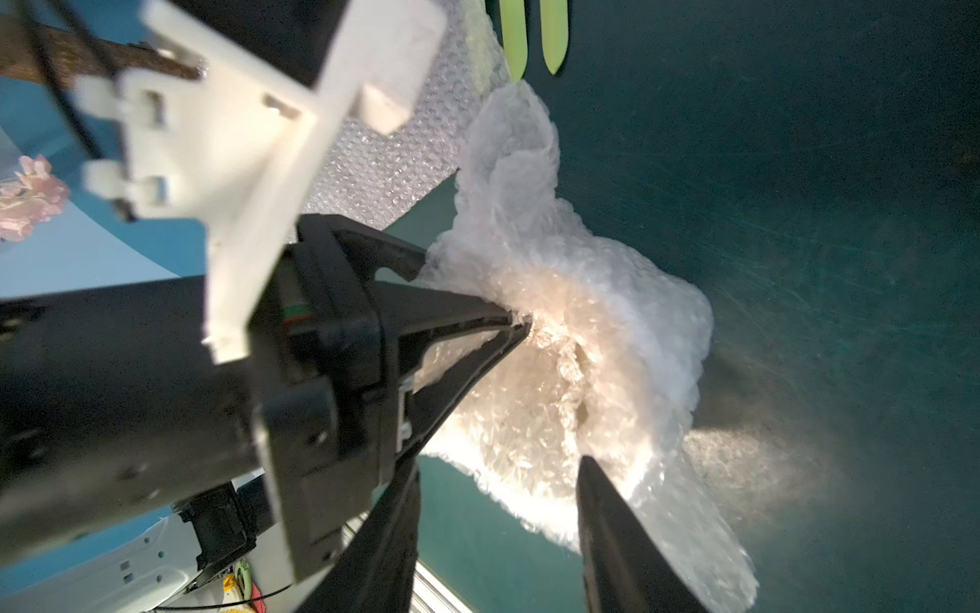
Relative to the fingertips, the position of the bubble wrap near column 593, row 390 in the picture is higher.
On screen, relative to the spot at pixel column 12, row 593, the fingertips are higher.
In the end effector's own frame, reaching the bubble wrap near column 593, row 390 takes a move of 3.6 cm to the right, 0.8 cm up and 3.0 cm forward.
